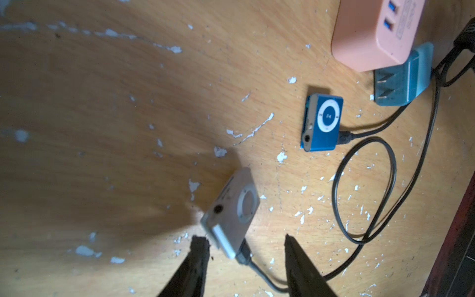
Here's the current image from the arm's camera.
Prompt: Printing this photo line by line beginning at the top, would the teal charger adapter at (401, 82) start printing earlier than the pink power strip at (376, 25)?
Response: No

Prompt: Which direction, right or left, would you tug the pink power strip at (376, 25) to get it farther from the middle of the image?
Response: Right

